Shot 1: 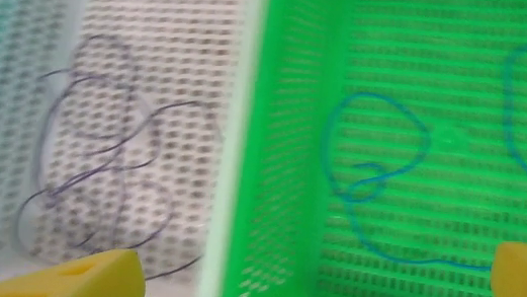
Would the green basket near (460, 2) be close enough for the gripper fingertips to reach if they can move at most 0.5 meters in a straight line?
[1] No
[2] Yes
[2] Yes
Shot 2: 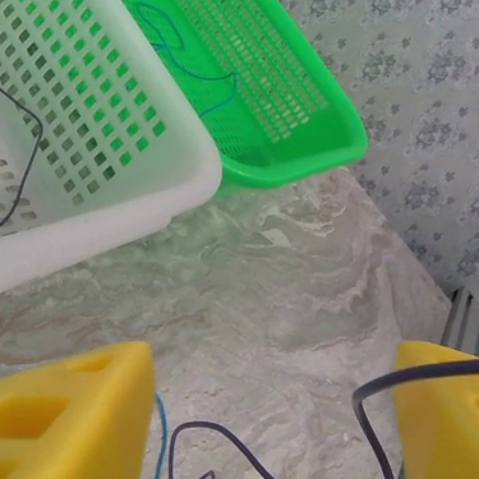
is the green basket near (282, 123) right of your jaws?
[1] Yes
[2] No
[1] Yes
